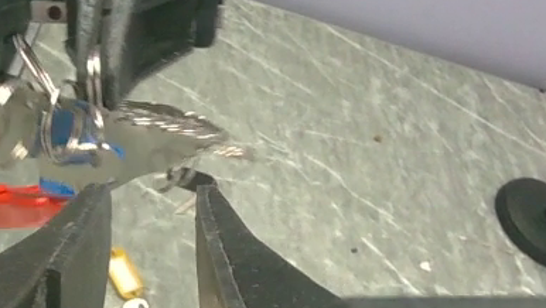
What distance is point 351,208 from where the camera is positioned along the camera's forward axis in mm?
650

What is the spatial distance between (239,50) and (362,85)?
6.25 inches

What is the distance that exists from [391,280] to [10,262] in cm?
55.6

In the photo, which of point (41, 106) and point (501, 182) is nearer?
point (41, 106)

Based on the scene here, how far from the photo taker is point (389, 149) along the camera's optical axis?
2.379ft

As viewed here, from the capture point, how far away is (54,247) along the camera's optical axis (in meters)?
0.10

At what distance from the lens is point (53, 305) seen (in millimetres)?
80

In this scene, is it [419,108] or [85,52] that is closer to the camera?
[85,52]

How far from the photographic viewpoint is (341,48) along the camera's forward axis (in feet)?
2.62

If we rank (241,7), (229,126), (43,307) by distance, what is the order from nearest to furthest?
(43,307)
(229,126)
(241,7)

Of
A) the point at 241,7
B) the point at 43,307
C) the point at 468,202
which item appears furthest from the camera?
the point at 241,7

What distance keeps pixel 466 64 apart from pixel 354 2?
20.4cm

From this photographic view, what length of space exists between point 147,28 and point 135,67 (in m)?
0.03

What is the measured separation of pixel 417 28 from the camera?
0.88 meters

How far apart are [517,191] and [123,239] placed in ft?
1.49

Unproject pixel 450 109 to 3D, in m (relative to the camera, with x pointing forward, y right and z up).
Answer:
(0.811, 0.217, 0.057)

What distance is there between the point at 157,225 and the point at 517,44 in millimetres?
605

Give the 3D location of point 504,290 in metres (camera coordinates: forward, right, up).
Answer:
(0.668, 0.228, -0.136)

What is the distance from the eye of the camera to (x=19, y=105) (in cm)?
15.1

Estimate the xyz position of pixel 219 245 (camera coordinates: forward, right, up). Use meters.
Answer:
(0.104, -0.009, -0.015)

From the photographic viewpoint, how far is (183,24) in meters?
0.24

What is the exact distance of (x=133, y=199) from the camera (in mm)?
551

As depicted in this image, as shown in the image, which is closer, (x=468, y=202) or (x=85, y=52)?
(x=85, y=52)
